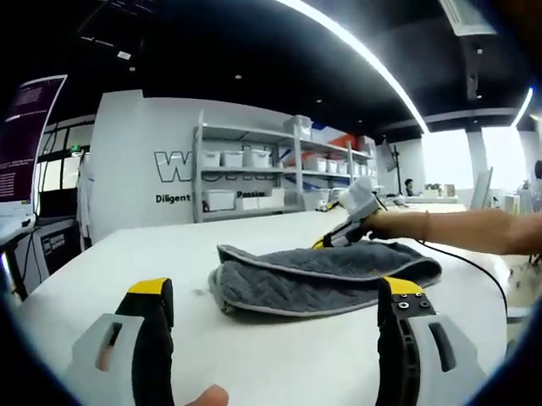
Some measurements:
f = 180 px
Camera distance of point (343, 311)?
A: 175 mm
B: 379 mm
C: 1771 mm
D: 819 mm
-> A: 175 mm
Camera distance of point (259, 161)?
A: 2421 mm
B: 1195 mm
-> A: 2421 mm
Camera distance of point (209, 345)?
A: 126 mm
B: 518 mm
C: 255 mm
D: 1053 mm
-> A: 126 mm
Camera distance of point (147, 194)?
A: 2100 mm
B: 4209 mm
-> A: 2100 mm
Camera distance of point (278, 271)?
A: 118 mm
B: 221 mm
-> B: 221 mm
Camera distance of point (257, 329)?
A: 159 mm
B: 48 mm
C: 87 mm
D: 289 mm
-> A: 159 mm
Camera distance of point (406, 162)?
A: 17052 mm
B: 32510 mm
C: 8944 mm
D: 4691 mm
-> D: 4691 mm
